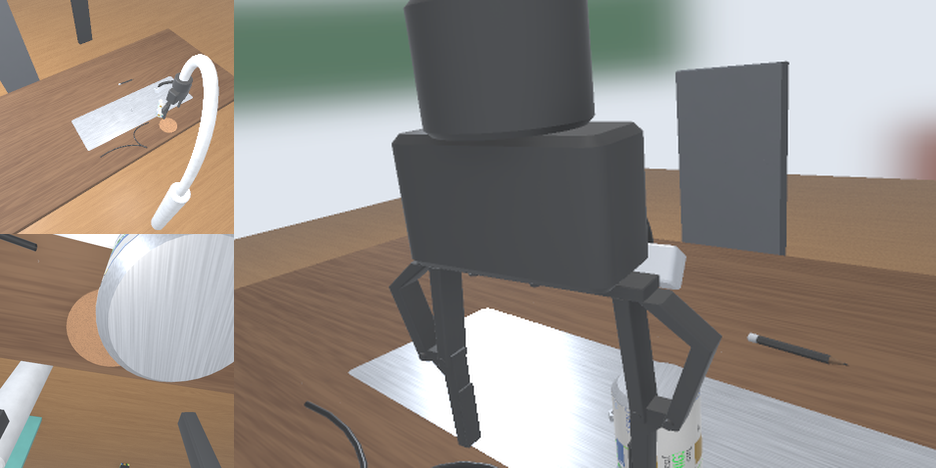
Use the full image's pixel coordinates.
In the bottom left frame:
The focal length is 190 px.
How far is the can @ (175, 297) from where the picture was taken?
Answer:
5.0 cm, roughly.
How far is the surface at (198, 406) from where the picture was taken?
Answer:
128.4 cm, roughly.
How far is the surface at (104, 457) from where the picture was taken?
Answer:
169.9 cm, roughly.
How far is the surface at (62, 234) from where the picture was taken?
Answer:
15.6 cm, roughly.
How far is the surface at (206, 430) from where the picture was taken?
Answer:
143.6 cm, roughly.
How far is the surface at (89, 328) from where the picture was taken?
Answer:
20.1 cm, roughly.
